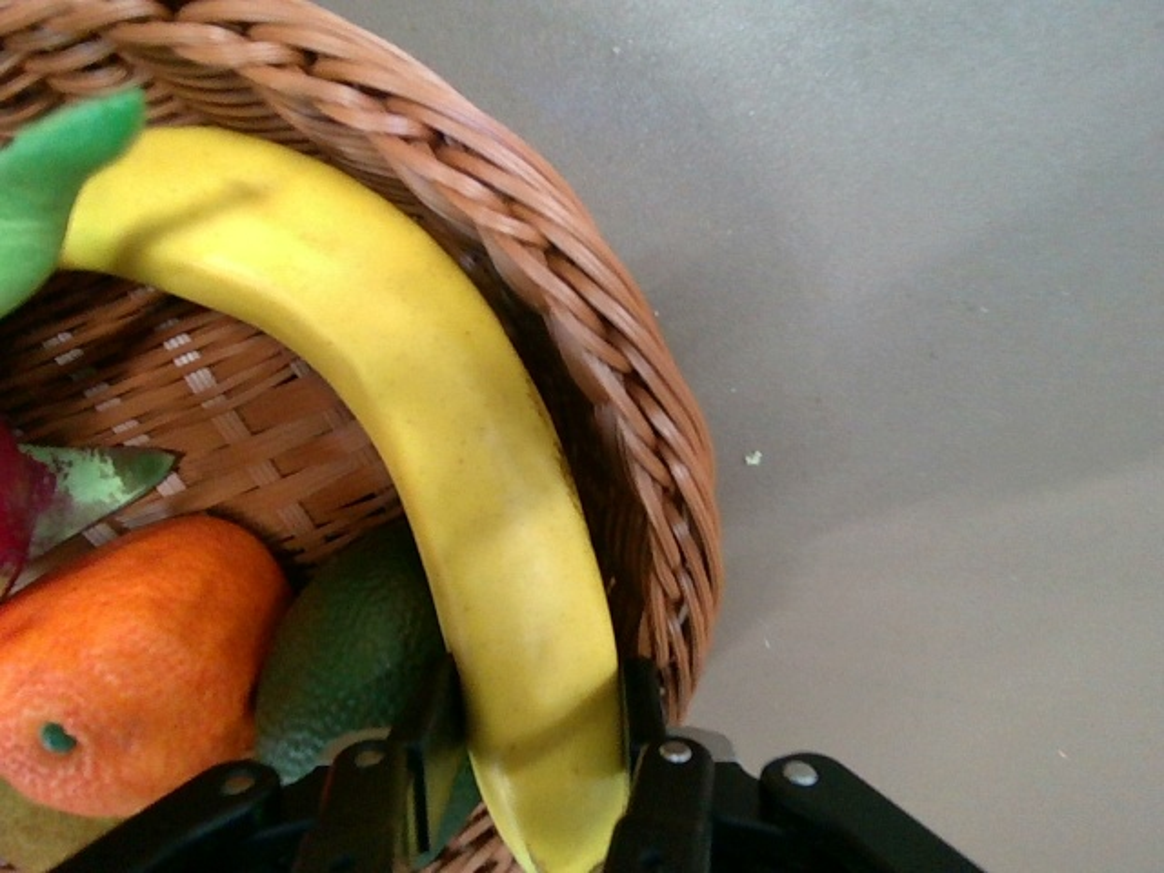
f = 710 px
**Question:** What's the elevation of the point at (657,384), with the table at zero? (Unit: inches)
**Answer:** 2.7 inches

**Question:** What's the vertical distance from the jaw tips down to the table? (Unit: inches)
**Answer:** 2.5 inches

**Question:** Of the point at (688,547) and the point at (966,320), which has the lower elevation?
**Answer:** the point at (966,320)

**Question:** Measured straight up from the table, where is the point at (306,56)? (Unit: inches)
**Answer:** 2.7 inches

